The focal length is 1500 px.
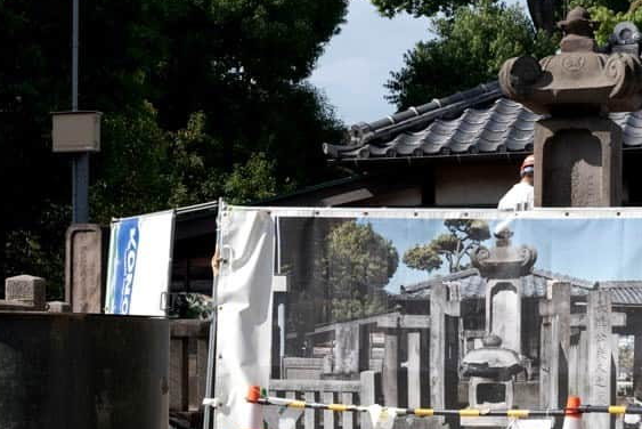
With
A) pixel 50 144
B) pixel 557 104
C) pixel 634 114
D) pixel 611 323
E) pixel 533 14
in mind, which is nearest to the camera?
pixel 611 323

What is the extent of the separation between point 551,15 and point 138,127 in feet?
44.3

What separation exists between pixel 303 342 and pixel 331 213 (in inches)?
37.5

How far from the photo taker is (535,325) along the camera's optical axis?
1036 centimetres

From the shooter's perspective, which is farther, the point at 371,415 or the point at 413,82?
the point at 413,82

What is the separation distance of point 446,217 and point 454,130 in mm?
6221

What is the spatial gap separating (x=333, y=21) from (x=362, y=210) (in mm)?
37301

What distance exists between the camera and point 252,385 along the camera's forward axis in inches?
426

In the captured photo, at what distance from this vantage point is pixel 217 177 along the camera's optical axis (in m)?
42.1

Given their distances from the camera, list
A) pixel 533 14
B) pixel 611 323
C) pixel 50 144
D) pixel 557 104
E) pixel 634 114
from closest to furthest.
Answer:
1. pixel 611 323
2. pixel 557 104
3. pixel 634 114
4. pixel 50 144
5. pixel 533 14

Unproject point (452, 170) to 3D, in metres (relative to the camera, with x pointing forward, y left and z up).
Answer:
(16.79, -1.46, 0.49)

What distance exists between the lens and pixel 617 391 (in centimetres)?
1018

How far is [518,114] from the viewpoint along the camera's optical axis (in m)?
17.3

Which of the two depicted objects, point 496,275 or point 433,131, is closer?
point 496,275

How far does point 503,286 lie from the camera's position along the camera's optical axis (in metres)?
10.4

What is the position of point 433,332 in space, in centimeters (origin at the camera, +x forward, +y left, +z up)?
(1055, -79, -83)

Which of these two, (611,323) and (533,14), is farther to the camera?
(533,14)

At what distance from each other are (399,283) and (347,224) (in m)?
0.60

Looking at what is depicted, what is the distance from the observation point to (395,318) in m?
10.6

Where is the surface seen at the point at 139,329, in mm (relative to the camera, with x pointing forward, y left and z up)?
(6812, 824, -521)

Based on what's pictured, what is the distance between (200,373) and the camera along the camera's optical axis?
13481 millimetres

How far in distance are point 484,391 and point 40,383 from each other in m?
4.62

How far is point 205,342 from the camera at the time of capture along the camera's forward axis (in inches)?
529
